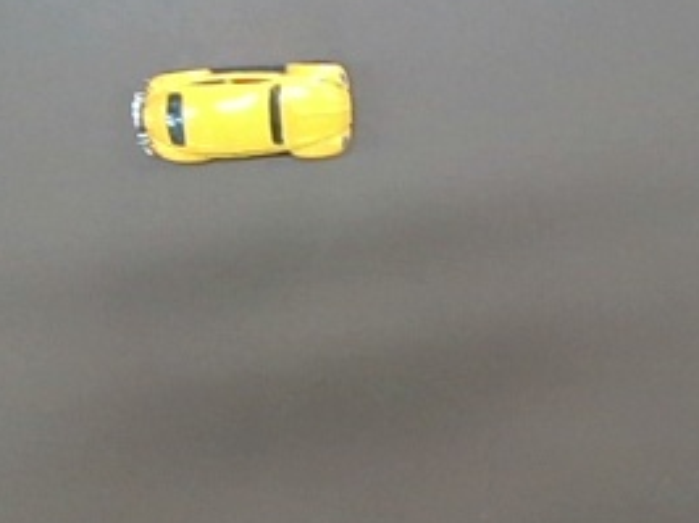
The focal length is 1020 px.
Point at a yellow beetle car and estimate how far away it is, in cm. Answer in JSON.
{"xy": [201, 114], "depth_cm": 50.2}
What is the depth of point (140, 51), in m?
0.53
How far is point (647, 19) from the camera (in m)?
0.53
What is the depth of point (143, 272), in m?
0.55
